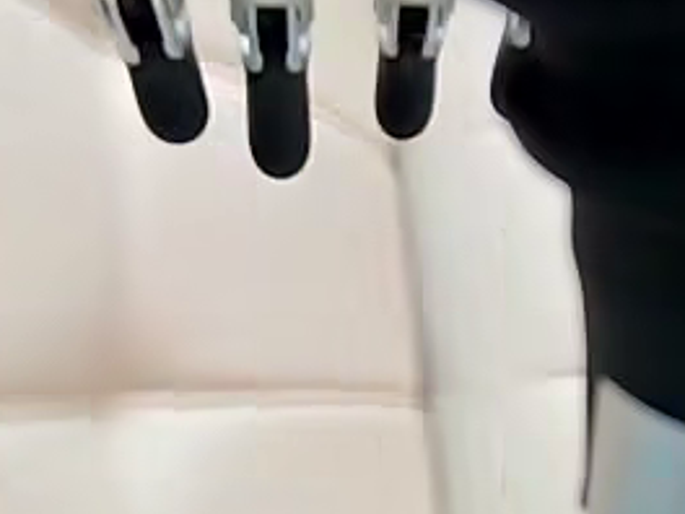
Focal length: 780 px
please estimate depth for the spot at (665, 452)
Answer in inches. 3.0 in, roughly.
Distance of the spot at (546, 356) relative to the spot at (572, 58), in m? About 0.568 m.
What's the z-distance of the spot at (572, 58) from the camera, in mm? Roughly 63 mm.
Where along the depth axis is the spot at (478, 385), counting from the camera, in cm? 61.6 cm, roughly.
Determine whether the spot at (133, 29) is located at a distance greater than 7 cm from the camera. Yes.
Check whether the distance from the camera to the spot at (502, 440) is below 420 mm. No.
